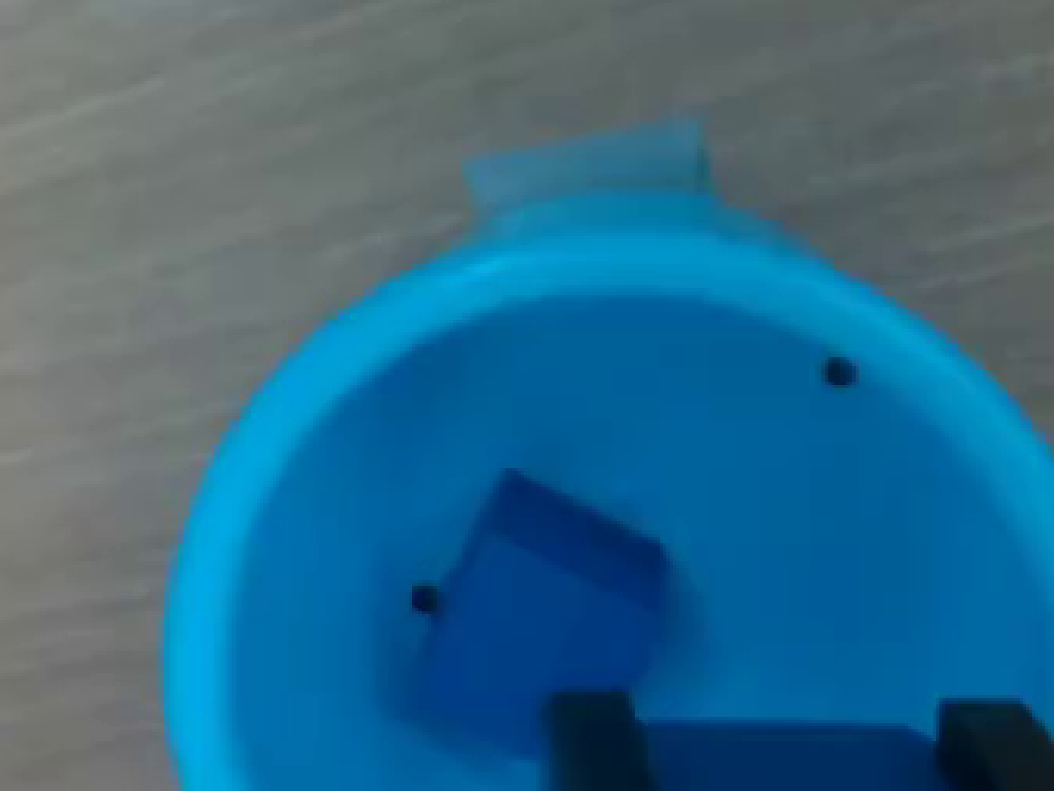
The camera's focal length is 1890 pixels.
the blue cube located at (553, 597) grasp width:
27 mm
